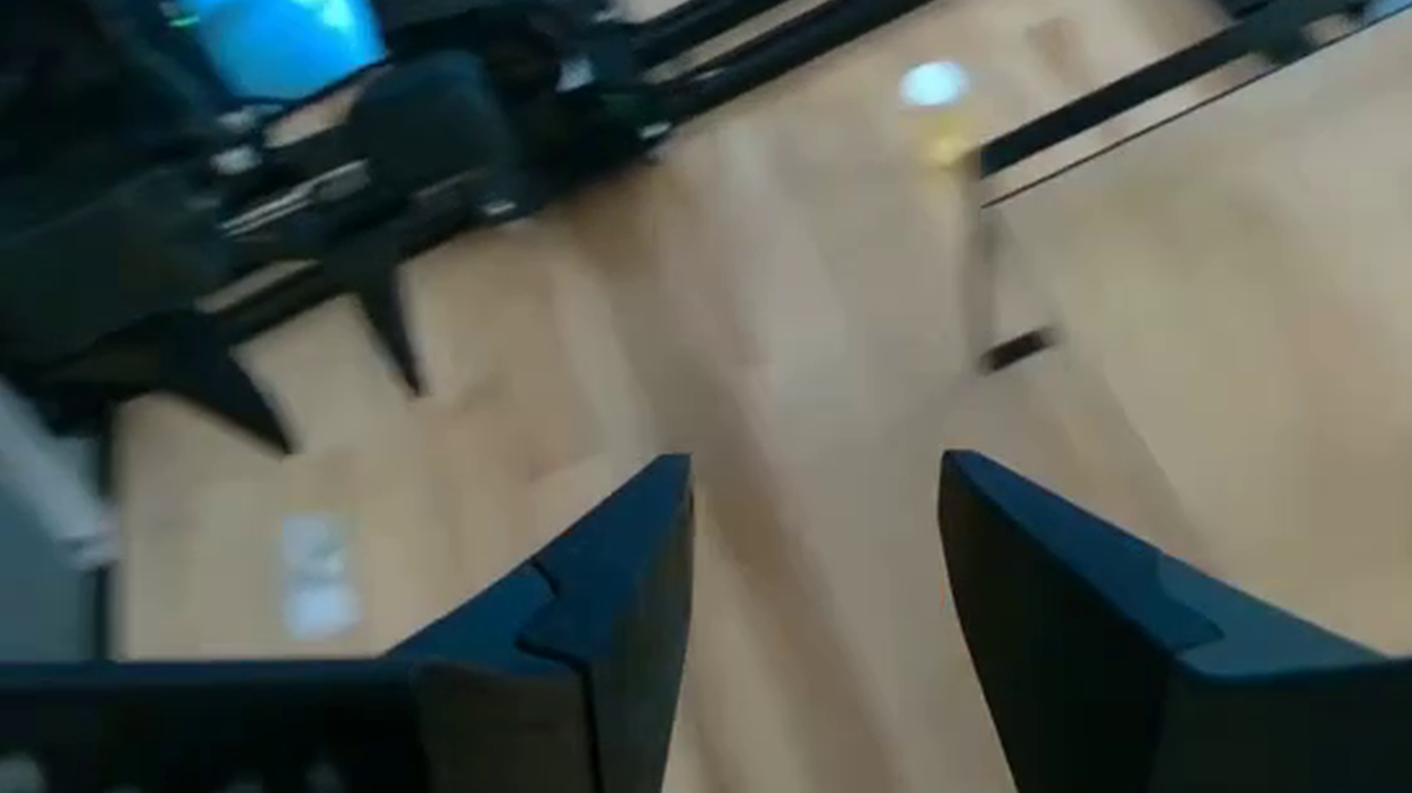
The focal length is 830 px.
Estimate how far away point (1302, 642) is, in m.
0.059
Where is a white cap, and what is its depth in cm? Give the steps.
Pixel: (935, 83)
Edges: (902, 84), (966, 84)
Size in the image = 966 - 902 = 64 px
Physical size ≈ 3.2 cm
Distance = focal length × physical size / size in the image = 830 × 3.2 / 64 = 41.5 cm
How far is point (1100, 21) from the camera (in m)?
0.473
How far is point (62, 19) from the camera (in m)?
0.204
